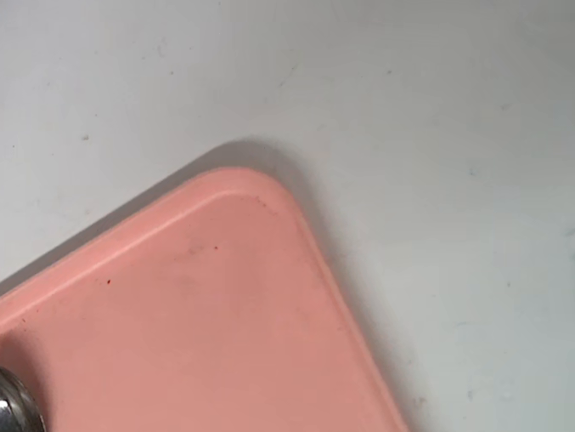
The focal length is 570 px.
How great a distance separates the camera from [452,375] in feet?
0.770

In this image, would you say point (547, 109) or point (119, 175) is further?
point (119, 175)

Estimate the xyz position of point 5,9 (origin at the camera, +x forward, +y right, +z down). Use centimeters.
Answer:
(30.9, -16.0, -11.1)

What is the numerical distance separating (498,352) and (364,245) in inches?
2.29

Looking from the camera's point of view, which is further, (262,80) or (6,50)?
(6,50)

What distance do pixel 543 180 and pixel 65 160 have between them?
20.5 cm

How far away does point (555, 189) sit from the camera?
0.793 feet

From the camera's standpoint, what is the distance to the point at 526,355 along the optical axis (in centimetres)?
23.3

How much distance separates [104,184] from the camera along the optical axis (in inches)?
10.91

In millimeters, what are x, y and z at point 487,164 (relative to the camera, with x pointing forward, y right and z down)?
(247, 68, -16)

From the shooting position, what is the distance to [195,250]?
261 millimetres

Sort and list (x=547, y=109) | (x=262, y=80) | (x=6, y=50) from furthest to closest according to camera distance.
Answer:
(x=6, y=50)
(x=262, y=80)
(x=547, y=109)

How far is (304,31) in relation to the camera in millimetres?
271

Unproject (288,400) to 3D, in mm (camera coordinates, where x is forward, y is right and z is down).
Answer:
(242, -1, 72)

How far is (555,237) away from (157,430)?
0.168 meters

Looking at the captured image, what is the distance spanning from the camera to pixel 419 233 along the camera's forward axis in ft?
0.809

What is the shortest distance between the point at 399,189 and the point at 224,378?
3.96 inches

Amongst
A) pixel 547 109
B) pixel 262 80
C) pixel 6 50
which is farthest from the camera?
pixel 6 50

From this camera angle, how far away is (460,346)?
236 mm

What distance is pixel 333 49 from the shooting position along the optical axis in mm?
266

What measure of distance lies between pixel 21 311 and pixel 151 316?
0.075m

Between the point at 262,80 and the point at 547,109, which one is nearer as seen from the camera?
the point at 547,109

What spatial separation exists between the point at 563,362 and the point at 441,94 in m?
0.101
